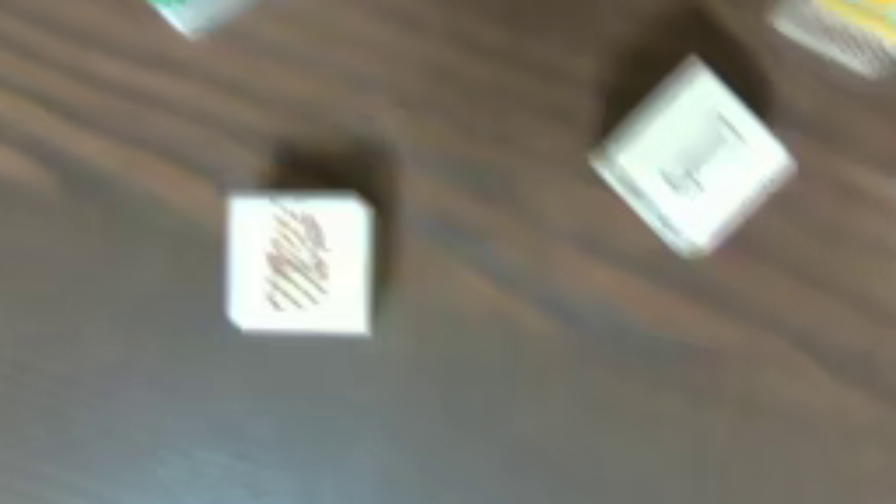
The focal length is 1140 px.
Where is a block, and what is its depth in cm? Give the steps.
Location: (698, 162)
Opposite edges: (642, 107), (746, 216)
Apparent size = √((746 − 642)² + (216 − 107)²) = 151 px
Physical size ≈ 3.3 cm
Distance from the camera = focal length × physical size / apparent size = 1140 × 3.3 / 151 = 24.9 cm
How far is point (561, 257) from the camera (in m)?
0.283
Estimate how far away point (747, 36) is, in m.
0.281
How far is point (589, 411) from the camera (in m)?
0.284
